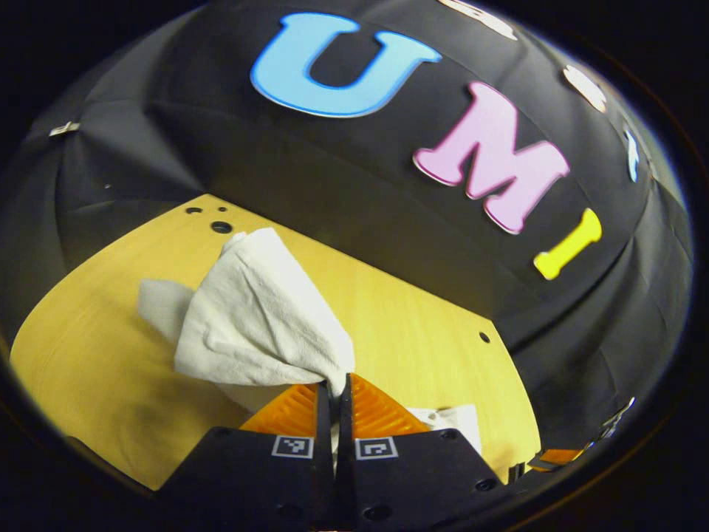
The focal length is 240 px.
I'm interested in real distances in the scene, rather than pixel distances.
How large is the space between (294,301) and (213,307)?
2.14 inches

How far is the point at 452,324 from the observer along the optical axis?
2.082 feet

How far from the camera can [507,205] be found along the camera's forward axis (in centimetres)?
43.7

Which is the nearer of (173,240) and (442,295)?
(173,240)

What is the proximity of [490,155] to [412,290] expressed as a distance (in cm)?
46.0

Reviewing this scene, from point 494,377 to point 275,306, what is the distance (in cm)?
69.9

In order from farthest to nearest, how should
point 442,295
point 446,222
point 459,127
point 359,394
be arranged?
point 442,295 > point 446,222 > point 459,127 > point 359,394

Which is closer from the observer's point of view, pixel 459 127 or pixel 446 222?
pixel 459 127

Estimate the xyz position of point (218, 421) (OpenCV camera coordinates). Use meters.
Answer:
(-0.152, 0.204, 0.182)

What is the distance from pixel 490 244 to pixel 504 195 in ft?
0.531

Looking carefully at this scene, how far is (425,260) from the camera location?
1.978ft

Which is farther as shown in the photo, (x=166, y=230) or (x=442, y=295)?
(x=442, y=295)

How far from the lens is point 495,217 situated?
18.43 inches

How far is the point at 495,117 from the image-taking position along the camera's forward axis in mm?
292

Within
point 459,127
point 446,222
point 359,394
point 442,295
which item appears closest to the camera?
point 359,394

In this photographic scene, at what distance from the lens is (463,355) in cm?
54.3

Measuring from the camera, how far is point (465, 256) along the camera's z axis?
571 millimetres

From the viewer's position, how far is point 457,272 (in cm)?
61.9

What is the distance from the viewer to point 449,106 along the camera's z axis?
0.305m

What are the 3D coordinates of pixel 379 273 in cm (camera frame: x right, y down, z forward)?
(7.1, 2.4, 64.9)

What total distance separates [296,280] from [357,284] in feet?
1.420

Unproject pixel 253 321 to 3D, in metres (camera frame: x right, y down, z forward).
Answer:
(-0.058, 0.036, 0.125)

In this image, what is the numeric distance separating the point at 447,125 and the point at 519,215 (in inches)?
11.48
